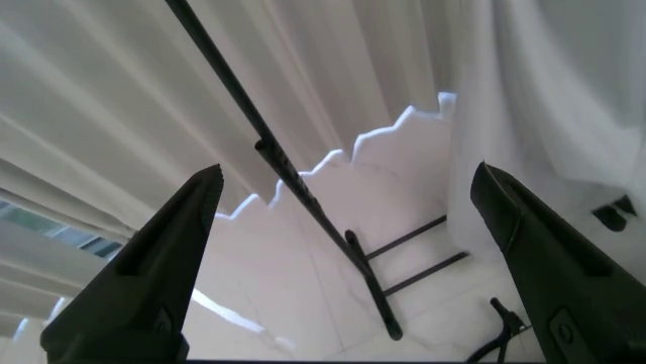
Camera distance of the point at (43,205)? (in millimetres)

Roughly 1230 millimetres

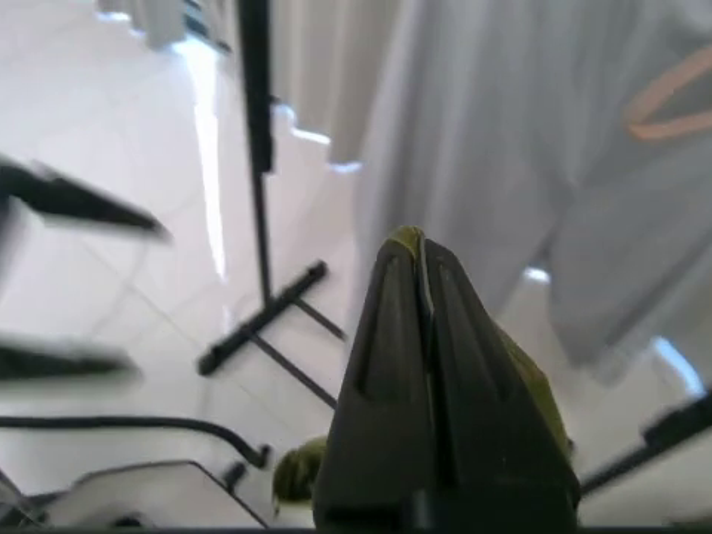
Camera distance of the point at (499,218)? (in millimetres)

Roughly 502 millimetres

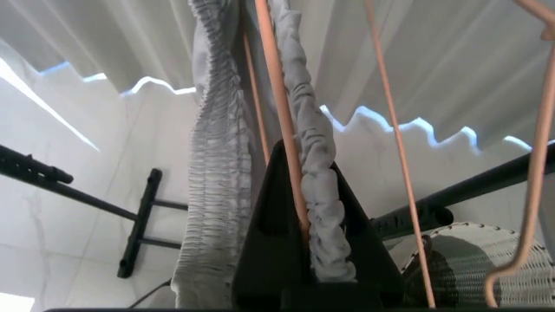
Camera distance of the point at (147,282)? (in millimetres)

Roughly 971 millimetres

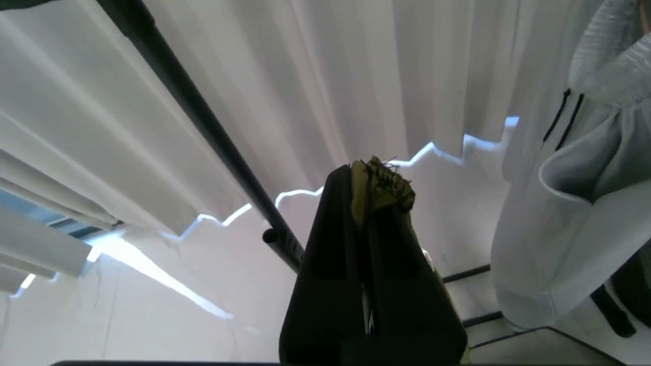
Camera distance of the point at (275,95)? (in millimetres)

Roughly 1008 millimetres

